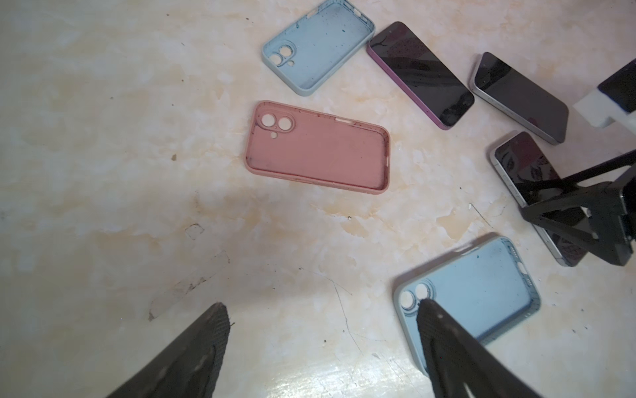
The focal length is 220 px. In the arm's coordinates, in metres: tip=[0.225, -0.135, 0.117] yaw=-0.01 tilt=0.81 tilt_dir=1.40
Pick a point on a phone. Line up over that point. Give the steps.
Phone: pixel (527, 165)
Spot straight below the gripper: (299, 295)
Offset right in the image ~ 0.274 m
Offset up in the image ~ 0.130 m
Image right, in the arm's axes = (cos(yaw), sin(yaw)) = (cos(-0.01), sin(-0.01)) = (1.000, -0.010)
Image up, in the arm's axes = (-sin(yaw), cos(yaw)) = (0.010, 1.000)
Move = offset right * image right + offset up * image up = 0.274 * (1.000, -0.010) + 0.130 * (0.010, 1.000) = (0.275, 0.127) m
Goal = tip + move = (0.225, -0.135) + (0.275, 0.127) = (0.500, -0.008) m
Distance to move = sqrt(0.275**2 + 0.127**2) = 0.303 m
Already lined up (within 0.02 m)? 0.303 >= 0.02, so no
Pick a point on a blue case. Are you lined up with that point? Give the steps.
Blue case: pixel (474, 293)
Spot straight below the gripper: (299, 295)
Offset right in the image ~ 0.176 m
Offset up in the image ~ -0.002 m
Image right, in the arm's axes = (cos(yaw), sin(yaw)) = (cos(-0.01), sin(-0.01)) = (1.000, -0.010)
Image up, in the arm's axes = (-sin(yaw), cos(yaw)) = (0.010, 1.000)
Move = offset right * image right + offset up * image up = 0.176 * (1.000, -0.010) + (-0.002) * (0.010, 1.000) = (0.176, -0.004) m
Goal = tip + move = (0.225, -0.135) + (0.176, -0.004) = (0.401, -0.139) m
Distance to move = sqrt(0.176**2 + (-0.004)**2) = 0.176 m
Lined up (within 0.02 m)? 0.176 >= 0.02, so no
